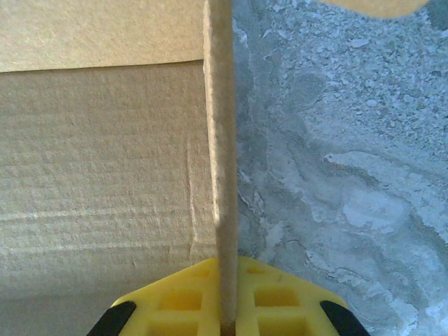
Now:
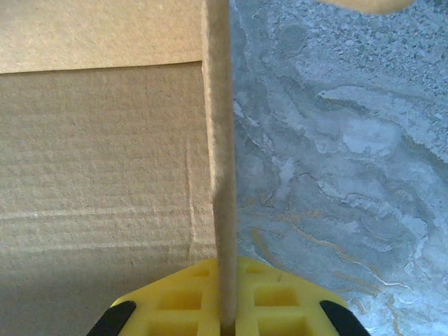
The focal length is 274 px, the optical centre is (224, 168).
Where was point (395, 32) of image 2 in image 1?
[427, 98]
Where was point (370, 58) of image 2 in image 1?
[392, 124]
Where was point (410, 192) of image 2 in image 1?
[407, 276]
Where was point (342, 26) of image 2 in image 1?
[367, 83]
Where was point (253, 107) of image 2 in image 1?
[248, 161]
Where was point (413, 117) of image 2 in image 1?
[427, 197]
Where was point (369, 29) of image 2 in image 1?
[397, 89]
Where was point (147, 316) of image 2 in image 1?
on the gripper
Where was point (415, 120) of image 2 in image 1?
[429, 200]
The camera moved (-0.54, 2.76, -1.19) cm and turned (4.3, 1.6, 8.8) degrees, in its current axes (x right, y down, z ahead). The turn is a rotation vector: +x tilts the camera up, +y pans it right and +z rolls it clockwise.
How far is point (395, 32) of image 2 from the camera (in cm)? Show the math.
In image 1: (427, 98)
Lens distortion: small
Without the rotation = (427, 98) rotated by (-4.3, -1.6, -8.8) degrees = (401, 92)
Parallax in y = 92 - 32 = 60 px
Pixels from centre = 92 - 168 = -76 px
Depth = (focal length * move down - pixels from centre * move ahead) / parallax = (274 * 2.76 - (-76) * (-1.19)) / 60 = (756.24 - 90.44) / 60 = 665.8 / 60 = 11.1 cm
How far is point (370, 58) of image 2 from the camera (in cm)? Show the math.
In image 1: (392, 124)
Lens distortion: small
Without the rotation = (392, 124) rotated by (-4.3, -1.6, -8.8) degrees = (373, 122)
Parallax in y = 122 - 58 = 64 px
Pixels from centre = 122 - 168 = -46 px
Depth = (focal length * move down - pixels from centre * move ahead) / parallax = (274 * 2.76 - (-46) * (-1.19)) / 64 = (756.24 - 54.74) / 64 = 701.5 / 64 = 11.0 cm
